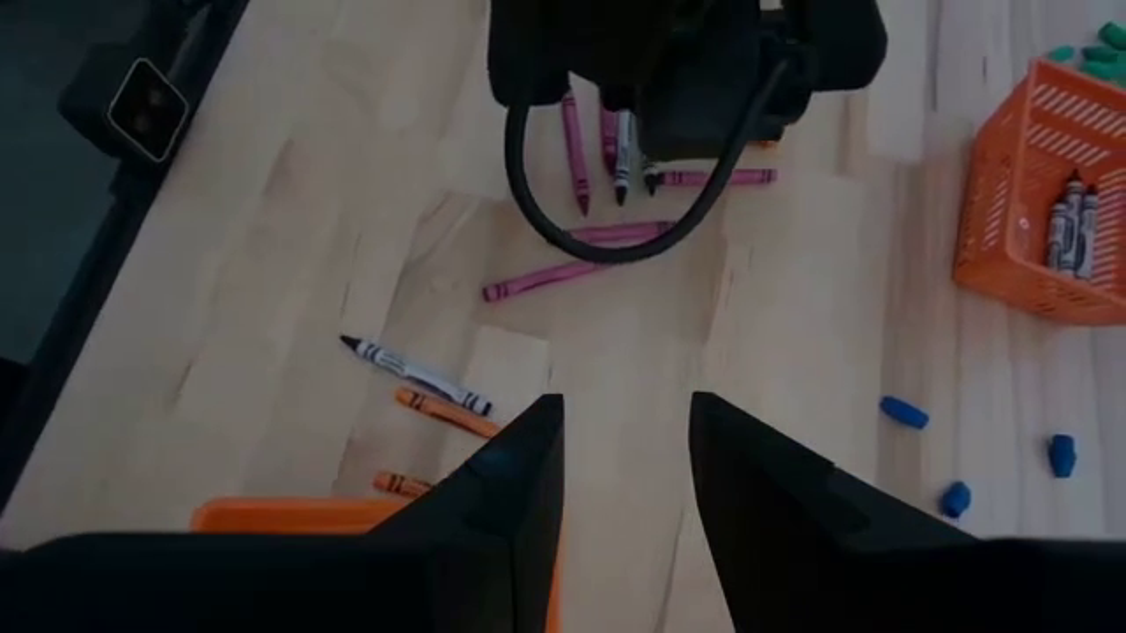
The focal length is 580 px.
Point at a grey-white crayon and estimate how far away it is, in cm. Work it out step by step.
Location: (377, 354)
Edges: (340, 337), (490, 410)
Size in the image = √((490 - 340)² + (410 - 337)²) = 167 px
Real size ≈ 9.3 cm
Depth = focal length · real size / size in the image = 580 · 9.3 / 167 = 32.3 cm
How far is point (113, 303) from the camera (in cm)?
30.9
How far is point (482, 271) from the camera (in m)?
0.34
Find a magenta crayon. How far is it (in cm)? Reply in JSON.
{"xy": [581, 183], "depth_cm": 35.7}
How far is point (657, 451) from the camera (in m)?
0.32
